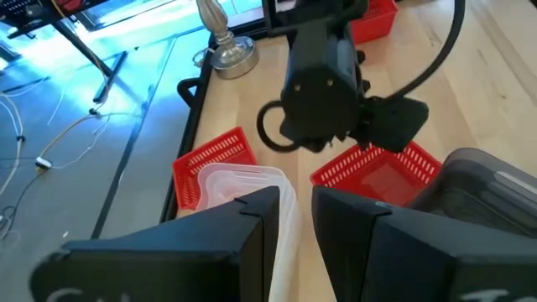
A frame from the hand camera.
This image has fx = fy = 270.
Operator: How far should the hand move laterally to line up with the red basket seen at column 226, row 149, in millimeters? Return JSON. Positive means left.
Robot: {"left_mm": 96}
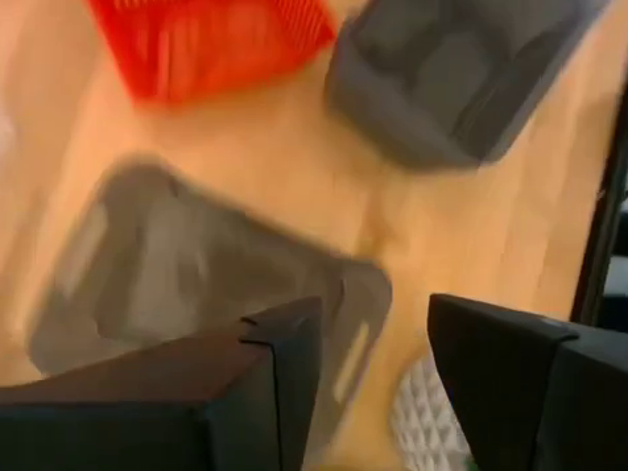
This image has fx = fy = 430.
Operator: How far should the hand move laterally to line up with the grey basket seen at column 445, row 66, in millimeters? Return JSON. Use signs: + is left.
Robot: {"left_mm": -81}
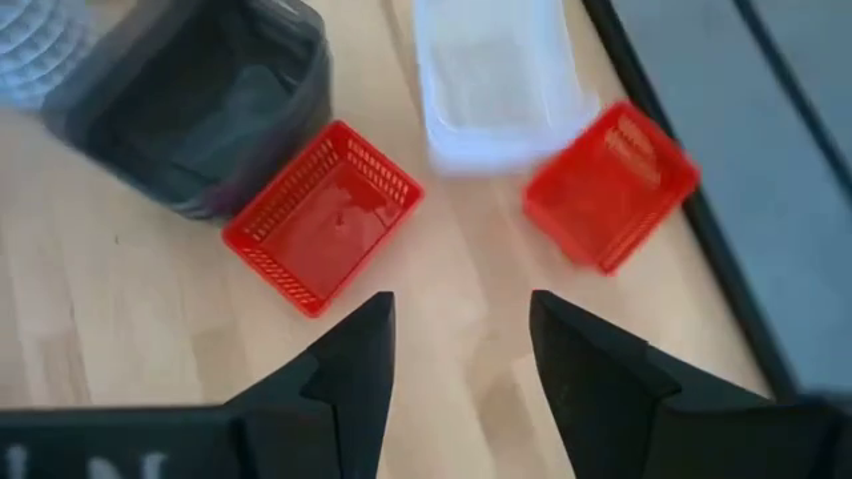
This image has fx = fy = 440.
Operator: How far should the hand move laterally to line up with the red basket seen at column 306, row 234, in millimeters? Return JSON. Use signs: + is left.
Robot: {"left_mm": 132}
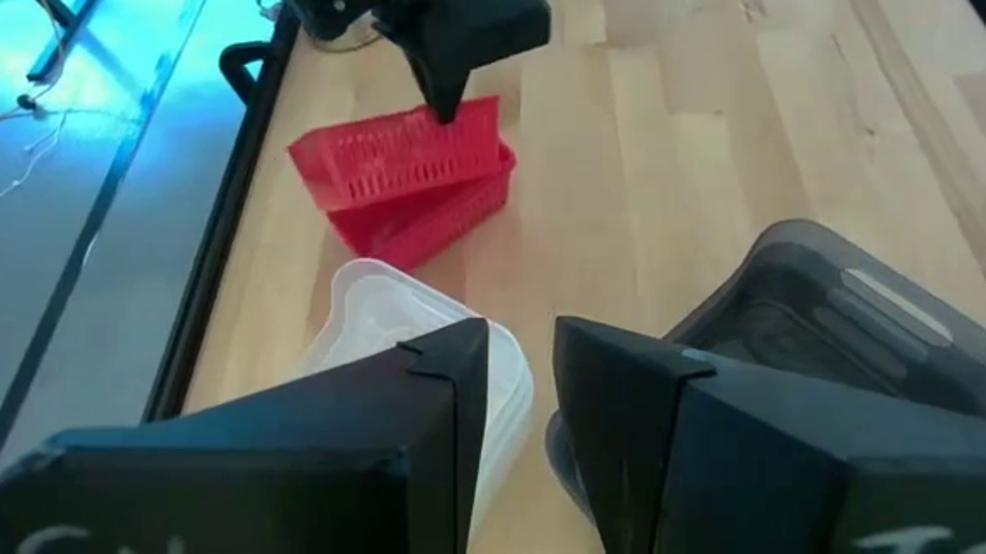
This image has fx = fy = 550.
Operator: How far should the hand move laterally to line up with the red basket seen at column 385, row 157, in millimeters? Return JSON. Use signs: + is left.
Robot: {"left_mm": 78}
